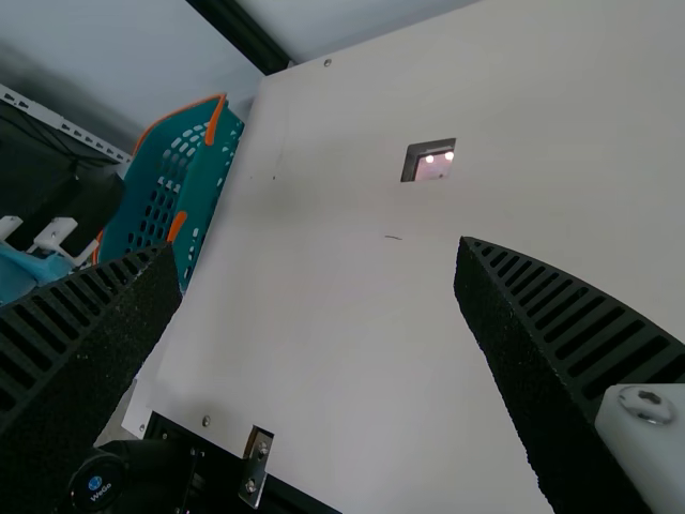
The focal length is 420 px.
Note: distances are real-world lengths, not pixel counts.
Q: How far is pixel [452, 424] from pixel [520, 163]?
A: The vector from pixel [452, 424] to pixel [520, 163] has a length of 25.5 centimeters.
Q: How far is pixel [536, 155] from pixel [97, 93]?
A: The vector from pixel [536, 155] to pixel [97, 93] has a length of 116.1 centimeters.
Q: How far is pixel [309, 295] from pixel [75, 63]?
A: The vector from pixel [309, 295] to pixel [75, 63] has a length of 92.7 centimeters.
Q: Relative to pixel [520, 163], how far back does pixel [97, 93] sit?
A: The depth gap between pixel [520, 163] and the farther pixel [97, 93] is 70.8 centimeters.
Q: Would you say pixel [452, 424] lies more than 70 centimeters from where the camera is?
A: No.
